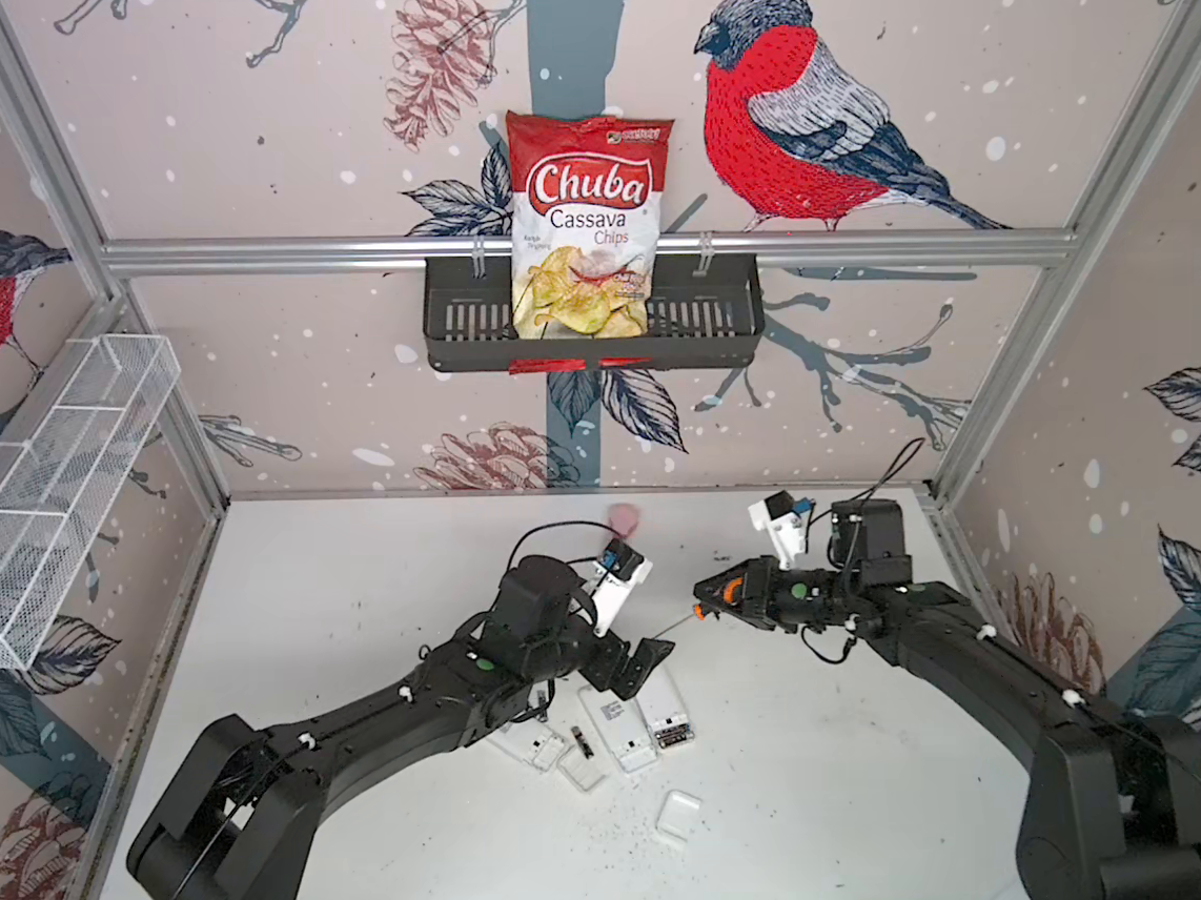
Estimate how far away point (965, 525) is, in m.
1.243
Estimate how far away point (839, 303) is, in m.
1.035
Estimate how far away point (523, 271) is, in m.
0.888
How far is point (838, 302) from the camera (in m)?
1.036
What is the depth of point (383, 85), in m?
0.841
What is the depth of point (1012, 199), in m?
0.919
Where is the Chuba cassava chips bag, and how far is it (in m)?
(586, 196), 0.841 m
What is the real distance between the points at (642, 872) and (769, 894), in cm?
14.0
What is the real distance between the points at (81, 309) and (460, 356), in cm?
47.4
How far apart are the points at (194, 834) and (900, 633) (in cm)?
56.0
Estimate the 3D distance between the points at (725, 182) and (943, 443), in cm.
58.0
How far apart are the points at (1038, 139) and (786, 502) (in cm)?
52.2
